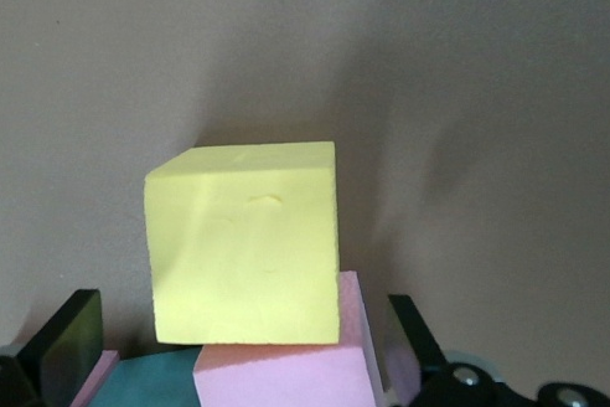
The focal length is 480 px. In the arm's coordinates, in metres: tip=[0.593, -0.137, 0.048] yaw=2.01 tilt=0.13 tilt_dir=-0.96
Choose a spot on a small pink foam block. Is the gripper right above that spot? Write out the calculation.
Small pink foam block: pixel (283, 386)
Going straight down, the gripper lands at: (244, 318)
Offset right in the picture ≈ 0.013 m
Offset up in the picture ≈ -0.021 m
Picture right, in the arm's axes = (cos(yaw), sin(yaw)) = (cos(2.01), sin(2.01)) = (-0.425, 0.905)
Picture up, in the arm's axes = (-sin(yaw), cos(yaw)) = (-0.905, -0.425)
Move = offset right × picture right + offset up × picture up = 0.013 × (-0.425, 0.905) + (-0.021) × (-0.905, -0.425) = (0.013, 0.021) m
Target = tip + move = (0.593, -0.137) + (0.013, 0.021) = (0.606, -0.116) m
Distance to move = √(0.013² + 0.021²) = 0.025 m
Lined up (within 0.02 m)? 0.025 ≥ 0.02, so no
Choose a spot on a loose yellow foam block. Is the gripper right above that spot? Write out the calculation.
Loose yellow foam block: pixel (243, 243)
Going straight down, the gripper lands at: (244, 318)
Offset right in the picture ≈ 0.002 m
Offset up in the picture ≈ 0.029 m
Picture right, in the arm's axes = (cos(yaw), sin(yaw)) = (cos(2.01), sin(2.01)) = (-0.425, 0.905)
Picture up, in the arm's axes = (-sin(yaw), cos(yaw)) = (-0.905, -0.425)
Move = offset right × picture right + offset up × picture up = 0.002 × (-0.425, 0.905) + 0.029 × (-0.905, -0.425) = (-0.027, -0.011) m
Target = tip + move = (0.593, -0.137) + (-0.027, -0.011) = (0.566, -0.148) m
Distance to move = √((-0.027)² + (-0.011)²) = 0.029 m
Lined up (within 0.02 m)? 0.029 ≥ 0.02, so no
